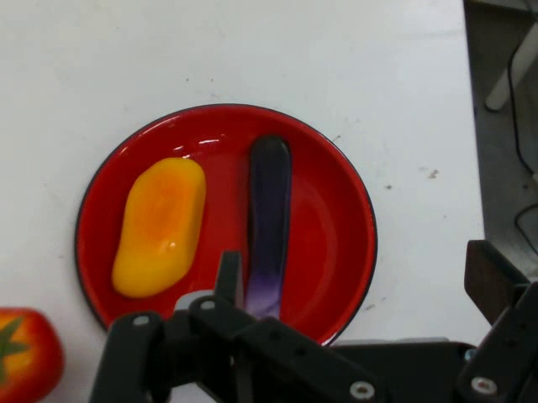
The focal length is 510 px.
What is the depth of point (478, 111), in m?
1.268
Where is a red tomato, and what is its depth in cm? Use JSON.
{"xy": [25, 353], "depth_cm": 33.9}
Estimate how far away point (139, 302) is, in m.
0.415
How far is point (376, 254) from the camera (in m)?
0.410
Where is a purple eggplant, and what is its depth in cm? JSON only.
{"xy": [267, 227], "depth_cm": 41.6}
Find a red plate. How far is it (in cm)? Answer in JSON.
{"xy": [336, 211], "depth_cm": 45.8}
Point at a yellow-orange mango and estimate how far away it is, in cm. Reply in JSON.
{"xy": [160, 227], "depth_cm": 39.3}
